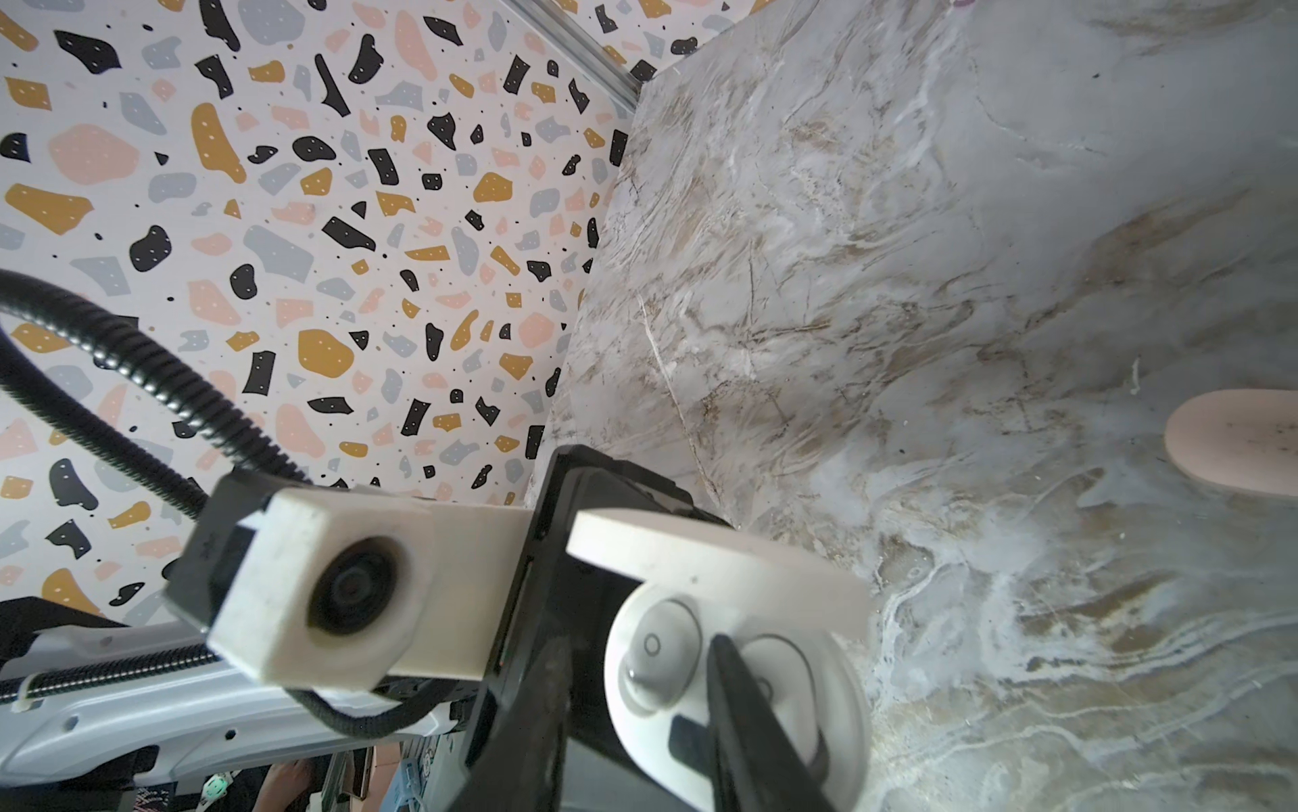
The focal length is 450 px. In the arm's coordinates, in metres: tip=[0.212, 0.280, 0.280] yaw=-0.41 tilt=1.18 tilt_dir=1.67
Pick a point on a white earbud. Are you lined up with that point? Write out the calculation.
White earbud: pixel (656, 653)
Going straight down, the gripper lands at: (676, 660)
Gap right in the image ≈ -0.006 m
Gap up in the image ≈ 0.001 m
Image right, in the arm's axes = (cos(yaw), sin(yaw)) = (cos(-0.41), sin(-0.41)) = (0.917, -0.399)
Image up, in the arm's axes = (-sin(yaw), cos(yaw)) = (0.399, 0.917)
Move = gap right * image right + gap up * image up = -0.006 * (0.917, -0.399) + 0.001 * (0.399, 0.917) = (-0.005, 0.003) m
New position = tip + move = (0.212, 0.280) + (-0.005, 0.003) = (0.207, 0.283) m
Length of the move = sqrt((-0.005)^2 + 0.003^2) = 0.006 m
Lined up (within 0.02 m)? 0.006 < 0.02, so yes
